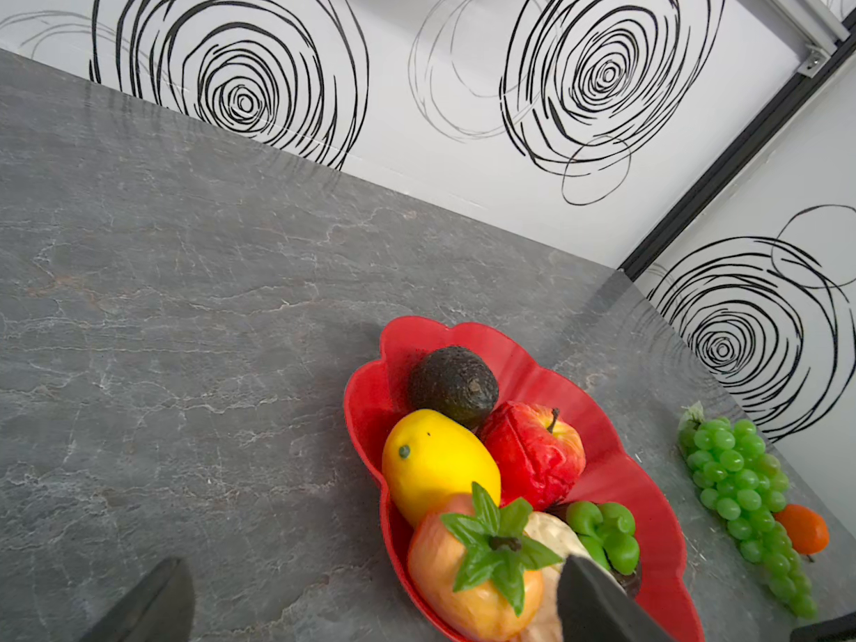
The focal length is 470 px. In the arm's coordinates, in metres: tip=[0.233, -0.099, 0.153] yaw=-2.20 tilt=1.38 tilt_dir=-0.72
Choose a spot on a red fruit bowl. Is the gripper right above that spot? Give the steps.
Red fruit bowl: pixel (616, 479)
Going straight down, the gripper lands: below the image
Offset right in the image ≈ 0.265 m
Offset up in the image ≈ 0.161 m
Image right, in the arm's axes = (cos(yaw), sin(yaw)) = (cos(-2.20), sin(-2.20)) = (-0.589, -0.808)
Image up, in the arm's axes = (-sin(yaw), cos(yaw)) = (0.808, -0.589)
Move = offset right × image right + offset up × image up = 0.265 × (-0.589, -0.808) + 0.161 × (0.808, -0.589) = (-0.026, -0.309) m
Goal = tip + move = (0.233, -0.099) + (-0.026, -0.309) = (0.207, -0.408) m
Distance to move = √((-0.026)² + (-0.309)²) = 0.310 m
Lined up (within 0.02 m)? 0.310 ≥ 0.02, so no
